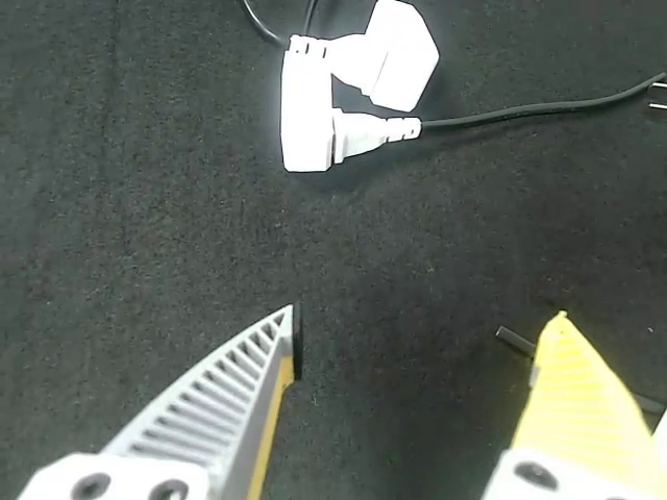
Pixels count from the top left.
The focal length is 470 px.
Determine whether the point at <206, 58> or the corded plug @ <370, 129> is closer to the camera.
the corded plug @ <370, 129>
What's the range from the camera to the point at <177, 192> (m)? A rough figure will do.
~0.21 m
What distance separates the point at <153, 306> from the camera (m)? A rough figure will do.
~0.19 m
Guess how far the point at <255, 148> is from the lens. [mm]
~219 mm
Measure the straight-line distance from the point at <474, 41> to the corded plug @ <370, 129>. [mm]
~87 mm
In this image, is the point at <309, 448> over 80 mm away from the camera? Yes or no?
yes
